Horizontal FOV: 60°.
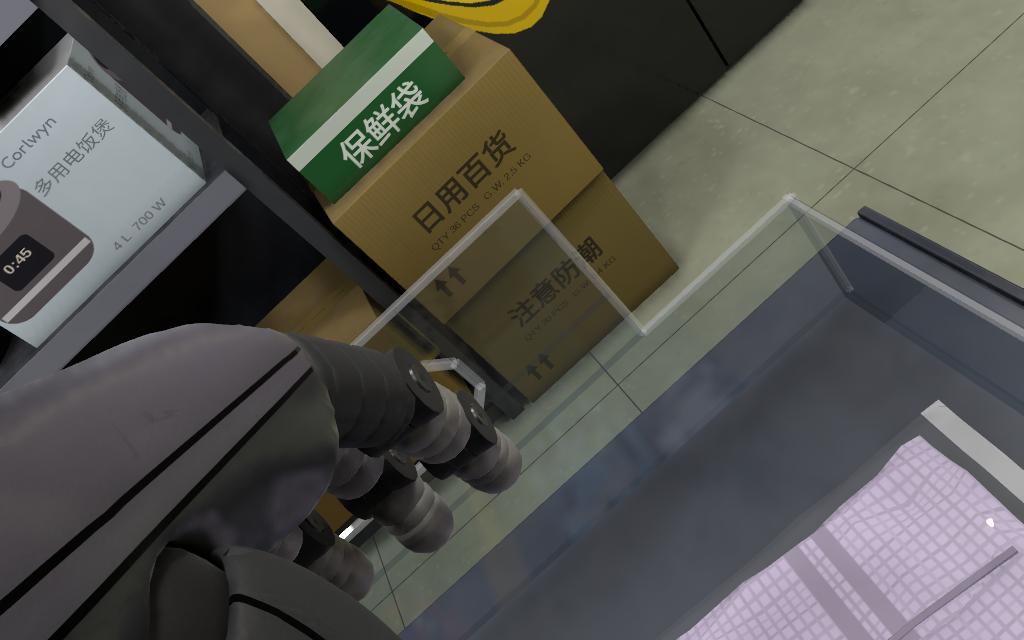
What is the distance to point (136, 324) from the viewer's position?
1.83 metres

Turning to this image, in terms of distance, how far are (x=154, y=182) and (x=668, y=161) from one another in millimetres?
1119

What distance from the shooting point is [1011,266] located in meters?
1.34

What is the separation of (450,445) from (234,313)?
1804 millimetres

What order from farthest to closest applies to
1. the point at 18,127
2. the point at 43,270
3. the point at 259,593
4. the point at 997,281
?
the point at 43,270 → the point at 18,127 → the point at 997,281 → the point at 259,593

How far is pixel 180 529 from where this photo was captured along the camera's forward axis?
0.255 feet

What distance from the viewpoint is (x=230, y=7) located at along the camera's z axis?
1.63 meters

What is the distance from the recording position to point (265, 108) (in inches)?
68.37

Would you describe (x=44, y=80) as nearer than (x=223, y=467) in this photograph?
No

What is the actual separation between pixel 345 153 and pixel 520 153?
11.53 inches

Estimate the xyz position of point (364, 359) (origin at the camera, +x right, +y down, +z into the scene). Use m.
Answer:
(-0.025, 0.007, 0.152)

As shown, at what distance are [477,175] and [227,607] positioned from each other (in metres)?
1.45

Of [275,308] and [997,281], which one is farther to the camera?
[275,308]

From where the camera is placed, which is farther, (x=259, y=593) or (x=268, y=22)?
(x=268, y=22)

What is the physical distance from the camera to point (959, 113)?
1576 mm

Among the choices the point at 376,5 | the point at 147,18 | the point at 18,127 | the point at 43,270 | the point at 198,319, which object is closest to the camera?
the point at 18,127

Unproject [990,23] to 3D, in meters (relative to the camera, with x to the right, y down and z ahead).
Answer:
(0.890, -0.551, 1.660)

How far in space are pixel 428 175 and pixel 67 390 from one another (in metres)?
1.41

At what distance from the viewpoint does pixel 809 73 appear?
189.4 cm

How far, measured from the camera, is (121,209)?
135.9 centimetres

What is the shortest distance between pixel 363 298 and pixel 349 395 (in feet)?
4.86

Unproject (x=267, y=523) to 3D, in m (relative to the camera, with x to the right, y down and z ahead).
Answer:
(-0.027, 0.022, 0.098)

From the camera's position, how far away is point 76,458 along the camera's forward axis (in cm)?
7.2
